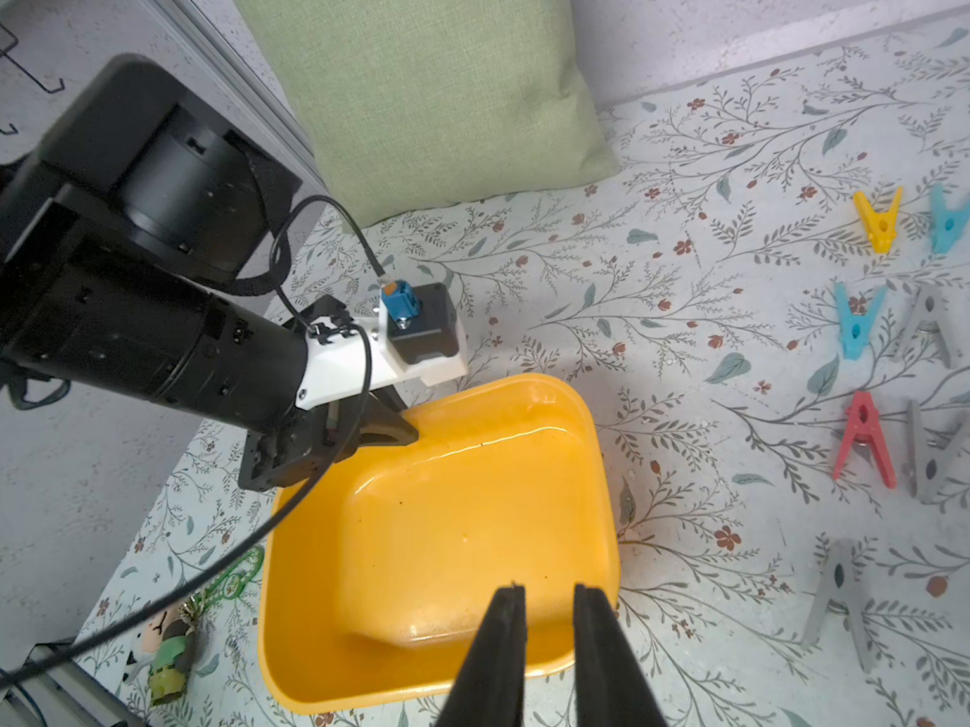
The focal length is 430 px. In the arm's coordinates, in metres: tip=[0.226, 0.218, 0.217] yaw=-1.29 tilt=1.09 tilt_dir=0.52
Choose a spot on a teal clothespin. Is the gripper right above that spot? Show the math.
Teal clothespin: pixel (854, 325)
Where the gripper would land: (696, 648)
Error right in the image ≈ 0.138 m
Error up in the image ≈ 0.175 m
Image right, in the arm's axes = (cos(yaw), sin(yaw)) = (cos(-1.29), sin(-1.29)) = (0.277, -0.961)
Image up, in the arm's axes = (-sin(yaw), cos(yaw)) = (0.961, 0.277)
Move = error right × image right + error up × image up = 0.138 × (0.277, -0.961) + 0.175 × (0.961, 0.277) = (0.206, -0.084) m
Target = tip + move = (0.226, 0.218) + (0.206, -0.084) = (0.432, 0.134) m
Distance to move = √(0.206² + (-0.084)²) = 0.222 m
Lined up (within 0.02 m)? 0.222 ≥ 0.02, so no
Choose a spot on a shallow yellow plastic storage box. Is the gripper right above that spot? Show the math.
Shallow yellow plastic storage box: pixel (474, 510)
Where the gripper would land: (696, 648)
Error right in the image ≈ -0.155 m
Error up in the image ≈ 0.090 m
Image right, in the arm's axes = (cos(yaw), sin(yaw)) = (cos(-1.29), sin(-1.29)) = (0.277, -0.961)
Image up, in the arm's axes = (-sin(yaw), cos(yaw)) = (0.961, 0.277)
Move = error right × image right + error up × image up = -0.155 × (0.277, -0.961) + 0.090 × (0.961, 0.277) = (0.044, 0.174) m
Target = tip + move = (0.226, 0.218) + (0.044, 0.174) = (0.270, 0.392) m
Distance to move = √(0.044² + 0.174²) = 0.179 m
Lined up (within 0.02 m)? 0.179 ≥ 0.02, so no
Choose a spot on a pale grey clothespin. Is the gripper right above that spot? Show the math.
Pale grey clothespin: pixel (930, 318)
Where the gripper would land: (696, 648)
Error right in the image ≈ 0.177 m
Error up in the image ≈ 0.167 m
Image right, in the arm's axes = (cos(yaw), sin(yaw)) = (cos(-1.29), sin(-1.29)) = (0.277, -0.961)
Image up, in the arm's axes = (-sin(yaw), cos(yaw)) = (0.961, 0.277)
Move = error right × image right + error up × image up = 0.177 × (0.277, -0.961) + 0.167 × (0.961, 0.277) = (0.210, -0.124) m
Target = tip + move = (0.226, 0.218) + (0.210, -0.124) = (0.436, 0.094) m
Distance to move = √(0.210² + (-0.124)²) = 0.244 m
Lined up (within 0.02 m)? 0.244 ≥ 0.02, so no
